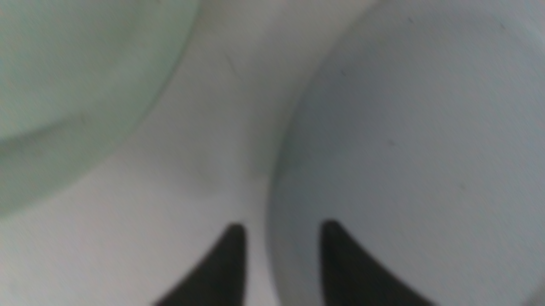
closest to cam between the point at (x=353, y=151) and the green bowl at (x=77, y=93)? The green bowl at (x=77, y=93).
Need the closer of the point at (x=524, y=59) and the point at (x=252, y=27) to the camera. The point at (x=252, y=27).
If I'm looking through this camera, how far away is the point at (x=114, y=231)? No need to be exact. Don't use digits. One hundred thirty-five millimetres.
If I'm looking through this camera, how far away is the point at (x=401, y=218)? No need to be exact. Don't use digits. One hundred sixty-six millimetres.
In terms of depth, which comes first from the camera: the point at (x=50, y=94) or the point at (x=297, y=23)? The point at (x=50, y=94).
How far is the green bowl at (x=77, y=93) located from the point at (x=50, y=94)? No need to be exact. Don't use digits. Eight millimetres.
